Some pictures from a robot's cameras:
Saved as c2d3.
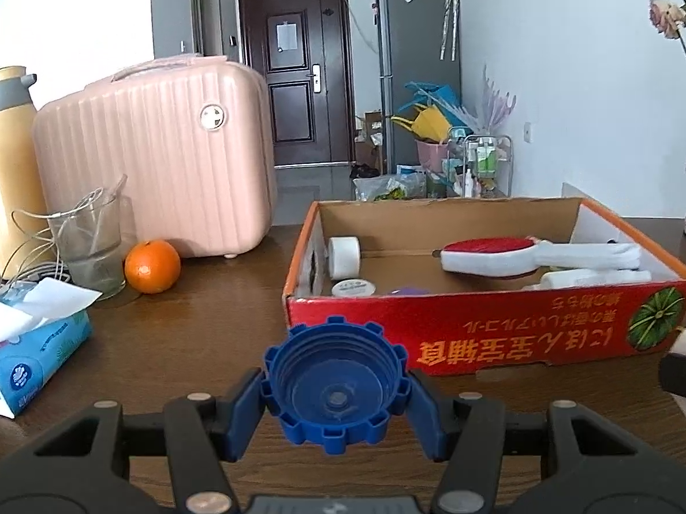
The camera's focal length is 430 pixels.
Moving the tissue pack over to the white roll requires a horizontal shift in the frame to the right.
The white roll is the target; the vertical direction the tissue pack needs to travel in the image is up.
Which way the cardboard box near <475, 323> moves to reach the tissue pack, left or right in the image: left.
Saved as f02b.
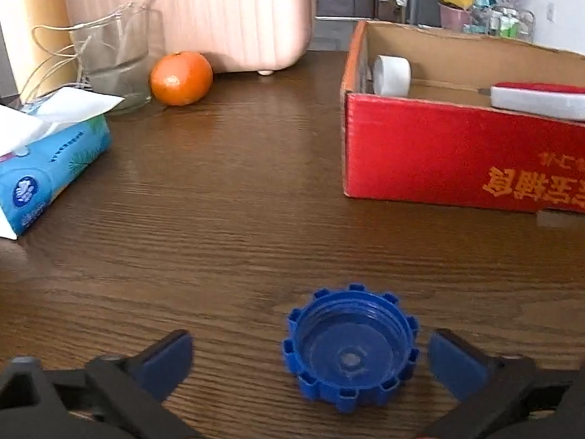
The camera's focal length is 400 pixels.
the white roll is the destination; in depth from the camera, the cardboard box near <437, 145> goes farther
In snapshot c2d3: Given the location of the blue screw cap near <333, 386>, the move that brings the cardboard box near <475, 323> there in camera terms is 9.4 centimetres to the left, 0.4 centimetres down and 13.5 centimetres back.
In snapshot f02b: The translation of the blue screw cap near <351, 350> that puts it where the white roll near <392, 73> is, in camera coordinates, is 5.7 centimetres to the right, 19.4 centimetres up and 17.6 centimetres forward.
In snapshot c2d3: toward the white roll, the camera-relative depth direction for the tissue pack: farther
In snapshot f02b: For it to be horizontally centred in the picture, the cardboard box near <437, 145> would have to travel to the left.
